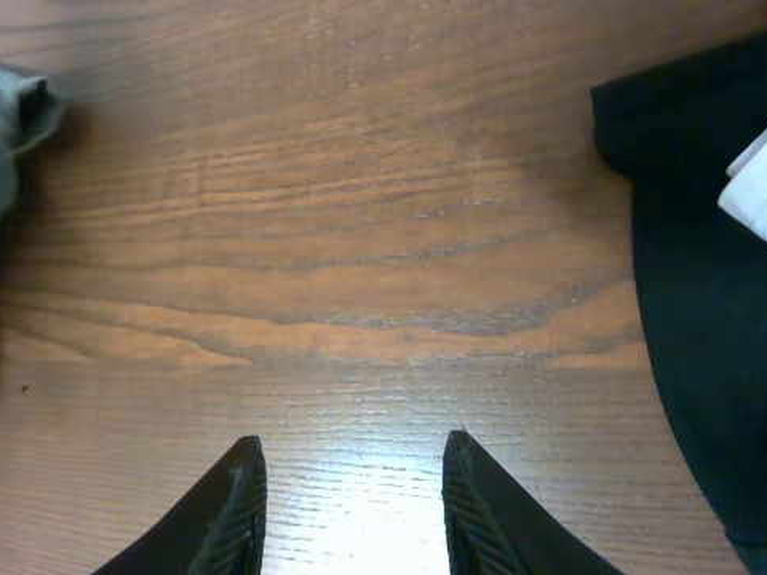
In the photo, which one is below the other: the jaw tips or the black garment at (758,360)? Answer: The jaw tips appear below the black garment at (758,360) in the photo.
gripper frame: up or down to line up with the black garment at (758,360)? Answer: In gripper coordinates, pointing straight at the black garment at (758,360) requires the gripper to move down.
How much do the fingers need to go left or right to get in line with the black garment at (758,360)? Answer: Measured left/right from the fingertips, the black garment at (758,360) sits 14.3 centimetres right.
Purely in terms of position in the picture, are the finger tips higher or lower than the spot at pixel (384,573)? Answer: In the picture, the finger tips appear higher than the spot at pixel (384,573).
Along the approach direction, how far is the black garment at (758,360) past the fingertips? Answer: Only counting the approach direction, the black garment at (758,360) is forward of the fingertip plane by 8.3 centimetres.
